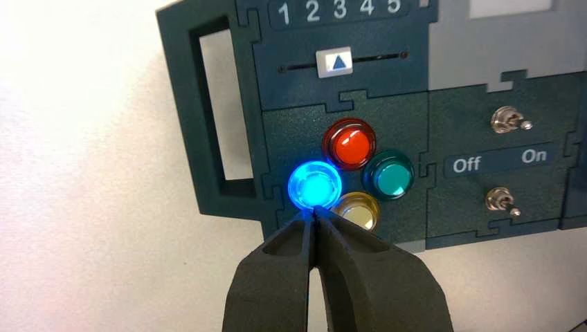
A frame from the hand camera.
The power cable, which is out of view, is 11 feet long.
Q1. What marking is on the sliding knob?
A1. A blue triangle

Q2. At what distance from the camera does the red dome at (349, 144) appear? Answer in cm.
A2. 17.1

Q3. How distant is the spot at pixel (227, 55) from the red dome at (349, 144)? Answer in cm.
A3. 13.7

Q4. Does the camera see the spot at pixel (560, 284) at a greater distance than the spot at pixel (98, 147)? Reply YES or NO.
A4. YES

Q5. the spot at pixel (224, 215) further from lens than the spot at pixel (280, 296)
Reply YES or NO.
A5. YES

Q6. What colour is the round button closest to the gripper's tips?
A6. The button closest to the gripper's tips is blue.

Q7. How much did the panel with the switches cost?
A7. Can't tell from the photo

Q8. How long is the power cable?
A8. The power cable is 11 feet long.

